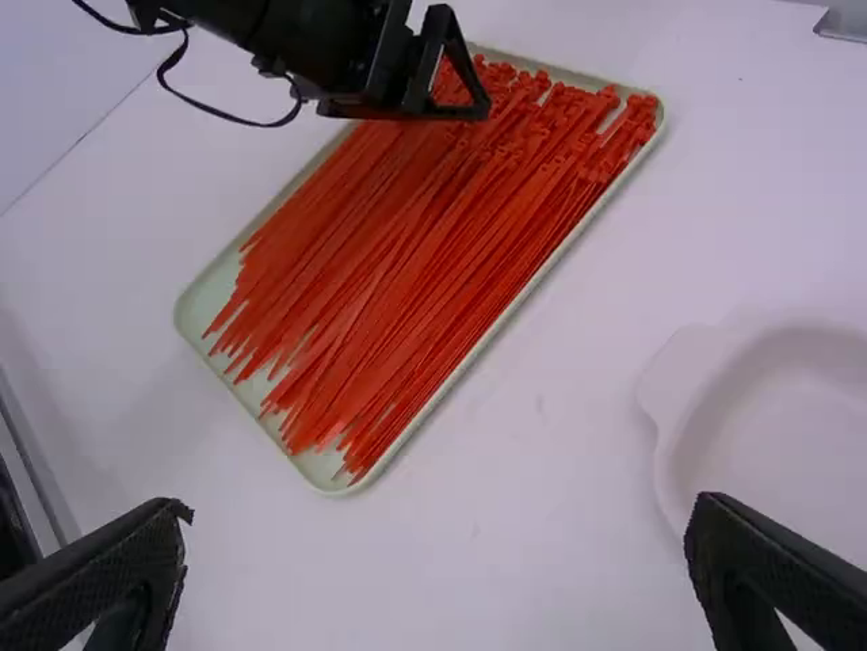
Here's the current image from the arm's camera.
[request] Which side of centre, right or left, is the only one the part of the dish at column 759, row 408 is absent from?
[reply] Left.
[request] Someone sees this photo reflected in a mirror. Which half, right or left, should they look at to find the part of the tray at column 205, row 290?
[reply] Right.
